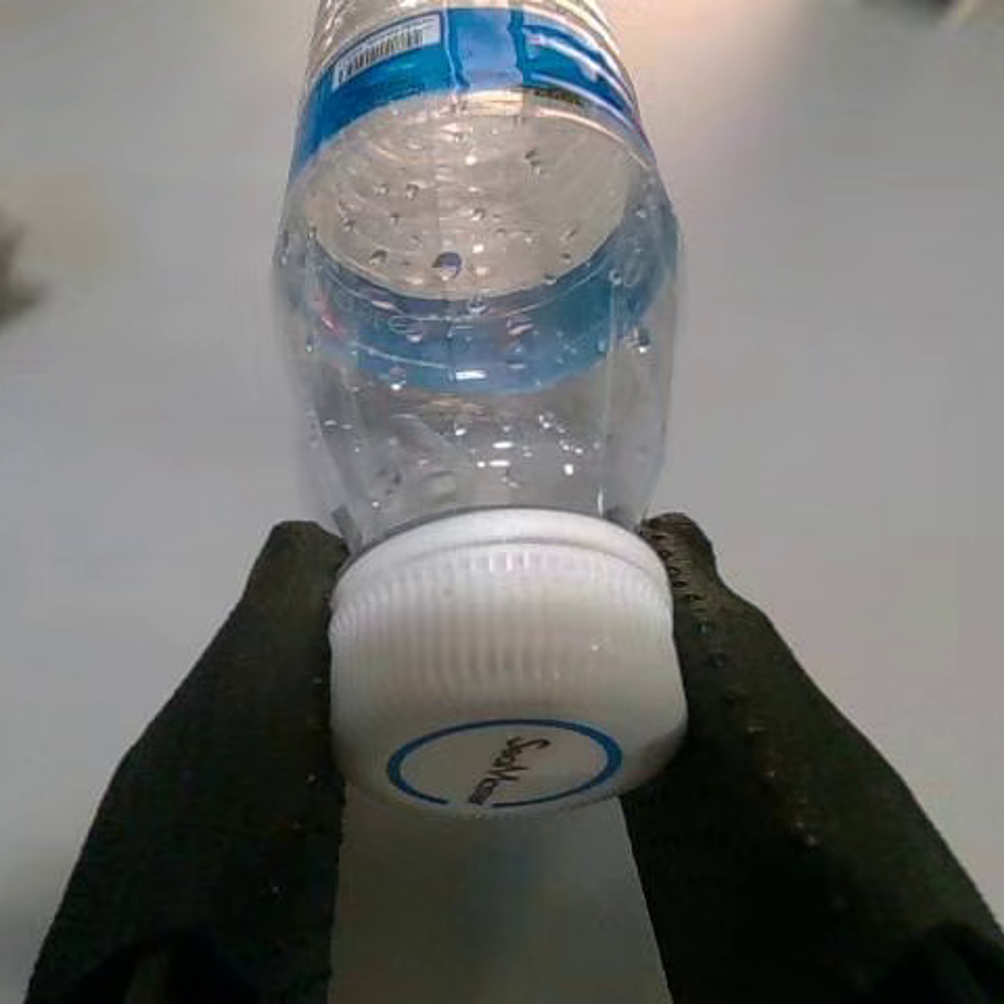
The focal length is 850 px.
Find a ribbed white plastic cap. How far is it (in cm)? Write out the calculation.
Position in the image: (509, 680)
Edges: (334, 667), (675, 658)
Size in the image = √((675 - 334)² + (667 - 658)²) = 341 px
Real size ≈ 2.8 cm
Distance from the camera = focal length · real size / size in the image = 850 · 2.8 / 341 = 7.0 cm
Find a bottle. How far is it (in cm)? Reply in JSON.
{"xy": [475, 260], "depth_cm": 9.3}
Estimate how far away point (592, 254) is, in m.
0.094
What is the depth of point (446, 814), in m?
0.078
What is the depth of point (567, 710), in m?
0.066
